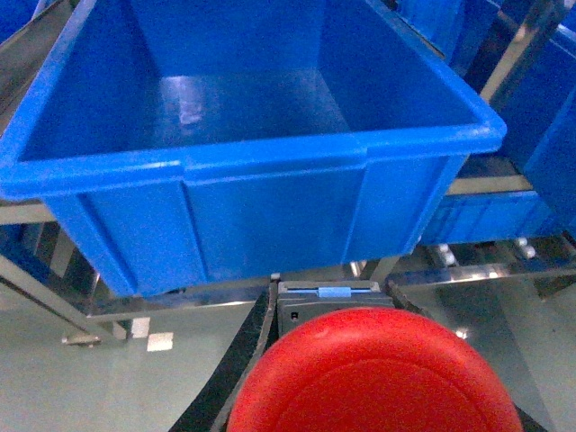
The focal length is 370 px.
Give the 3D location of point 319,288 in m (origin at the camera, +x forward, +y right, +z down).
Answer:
(0.098, 0.007, 0.017)

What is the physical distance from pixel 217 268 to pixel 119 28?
391mm

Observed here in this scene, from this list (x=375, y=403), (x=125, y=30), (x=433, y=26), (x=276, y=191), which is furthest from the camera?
(x=433, y=26)

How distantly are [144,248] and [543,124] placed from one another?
0.482 meters

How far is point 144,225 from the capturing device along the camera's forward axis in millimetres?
271

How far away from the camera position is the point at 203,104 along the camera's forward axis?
60.2cm

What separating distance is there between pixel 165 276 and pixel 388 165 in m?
0.216

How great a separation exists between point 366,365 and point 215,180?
18.9cm

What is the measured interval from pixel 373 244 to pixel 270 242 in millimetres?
105

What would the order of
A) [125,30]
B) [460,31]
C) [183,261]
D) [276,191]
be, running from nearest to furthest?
1. [276,191]
2. [183,261]
3. [125,30]
4. [460,31]

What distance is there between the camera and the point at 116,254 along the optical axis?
288 millimetres

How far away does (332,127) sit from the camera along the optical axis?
1.873 feet

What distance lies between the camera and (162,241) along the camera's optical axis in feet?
0.948

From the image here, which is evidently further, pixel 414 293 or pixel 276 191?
pixel 414 293

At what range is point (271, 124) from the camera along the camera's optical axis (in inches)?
22.50

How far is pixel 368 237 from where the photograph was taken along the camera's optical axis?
1.115 ft

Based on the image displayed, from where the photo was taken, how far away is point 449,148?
0.261m

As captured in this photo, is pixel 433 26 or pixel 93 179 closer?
pixel 93 179

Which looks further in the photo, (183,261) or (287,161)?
(183,261)

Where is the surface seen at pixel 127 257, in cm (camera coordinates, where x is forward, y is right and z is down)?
(29.9, -13.8, 2.8)

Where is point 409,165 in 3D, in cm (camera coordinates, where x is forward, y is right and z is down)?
(27.6, 8.7, -4.5)

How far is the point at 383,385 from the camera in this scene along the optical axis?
0.059 m

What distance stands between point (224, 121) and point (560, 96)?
450 mm
